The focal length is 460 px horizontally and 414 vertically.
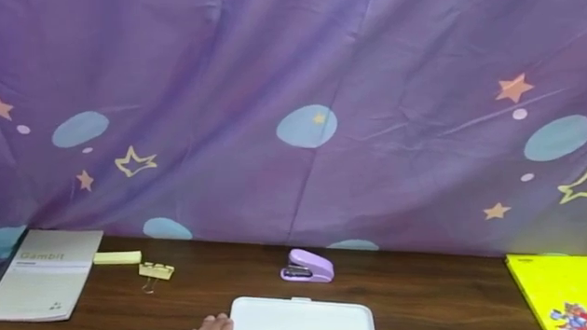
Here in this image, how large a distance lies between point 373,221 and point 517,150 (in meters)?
0.215

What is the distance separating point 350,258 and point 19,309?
1.744ft

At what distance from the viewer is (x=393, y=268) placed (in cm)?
76.7

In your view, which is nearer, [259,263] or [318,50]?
[318,50]

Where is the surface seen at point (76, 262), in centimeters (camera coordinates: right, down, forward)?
(-35.8, 17.7, 70.0)

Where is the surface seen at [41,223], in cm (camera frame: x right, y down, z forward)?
(-44.0, 11.1, 74.2)

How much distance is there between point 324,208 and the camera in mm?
688

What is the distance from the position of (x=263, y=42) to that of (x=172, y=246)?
0.434 m

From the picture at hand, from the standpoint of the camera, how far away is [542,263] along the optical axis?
774 millimetres

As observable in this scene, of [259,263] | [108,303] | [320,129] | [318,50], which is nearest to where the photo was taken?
[318,50]

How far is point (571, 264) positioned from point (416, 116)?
427 millimetres

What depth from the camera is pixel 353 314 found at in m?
0.656

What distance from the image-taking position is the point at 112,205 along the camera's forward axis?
0.708 metres

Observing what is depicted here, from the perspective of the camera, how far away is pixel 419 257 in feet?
2.630

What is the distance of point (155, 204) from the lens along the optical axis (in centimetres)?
69.9

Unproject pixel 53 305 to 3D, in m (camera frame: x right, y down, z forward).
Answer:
(-0.357, 0.231, 0.619)

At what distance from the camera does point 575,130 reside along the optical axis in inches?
23.75

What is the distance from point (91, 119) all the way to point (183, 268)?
0.309 metres

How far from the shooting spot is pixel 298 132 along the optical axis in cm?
57.3

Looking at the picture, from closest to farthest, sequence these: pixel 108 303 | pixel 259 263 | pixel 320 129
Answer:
pixel 320 129 → pixel 108 303 → pixel 259 263

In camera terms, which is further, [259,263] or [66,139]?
[259,263]

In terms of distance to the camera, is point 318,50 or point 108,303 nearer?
point 318,50

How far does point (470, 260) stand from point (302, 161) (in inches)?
15.27
